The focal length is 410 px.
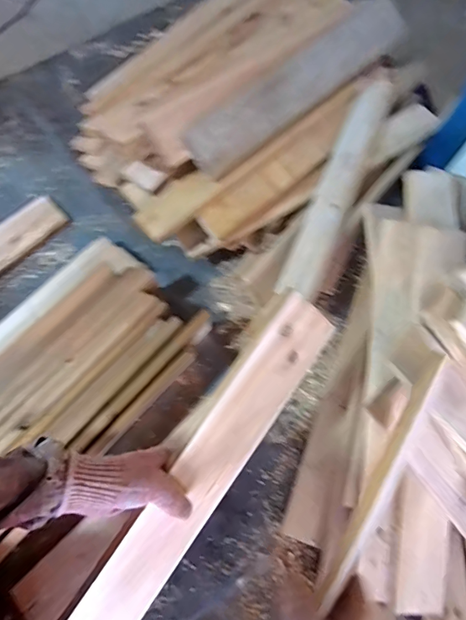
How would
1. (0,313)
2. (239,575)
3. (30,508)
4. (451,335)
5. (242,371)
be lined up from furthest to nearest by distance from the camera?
(0,313), (239,575), (451,335), (242,371), (30,508)

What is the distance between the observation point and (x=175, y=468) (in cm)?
42.9

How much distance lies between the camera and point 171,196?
63.4 centimetres

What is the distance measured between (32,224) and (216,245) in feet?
1.083

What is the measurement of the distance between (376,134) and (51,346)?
627mm

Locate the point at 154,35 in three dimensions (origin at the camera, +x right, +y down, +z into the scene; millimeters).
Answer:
(-165, -581, 868)

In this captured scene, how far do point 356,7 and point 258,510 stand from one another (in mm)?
807

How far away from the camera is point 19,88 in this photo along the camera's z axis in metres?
0.815

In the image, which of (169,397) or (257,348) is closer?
(257,348)

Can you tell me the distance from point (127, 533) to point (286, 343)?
26.1 centimetres

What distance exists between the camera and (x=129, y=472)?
1.337 feet

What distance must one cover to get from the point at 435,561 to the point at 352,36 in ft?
2.569

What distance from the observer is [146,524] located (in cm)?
42.6

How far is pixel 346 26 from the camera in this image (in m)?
0.669

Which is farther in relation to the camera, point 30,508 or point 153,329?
point 153,329

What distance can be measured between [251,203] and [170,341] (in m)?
0.255

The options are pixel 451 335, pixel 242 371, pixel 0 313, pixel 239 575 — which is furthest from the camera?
pixel 0 313

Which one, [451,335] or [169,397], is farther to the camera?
[169,397]

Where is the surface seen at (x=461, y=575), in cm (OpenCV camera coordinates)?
(32.5, 37.8, 57.8)

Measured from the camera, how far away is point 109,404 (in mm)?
551

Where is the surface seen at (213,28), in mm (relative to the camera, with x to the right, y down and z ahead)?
(-38, -541, 789)

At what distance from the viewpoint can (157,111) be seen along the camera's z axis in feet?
1.970

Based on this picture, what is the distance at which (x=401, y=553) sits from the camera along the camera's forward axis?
0.508m
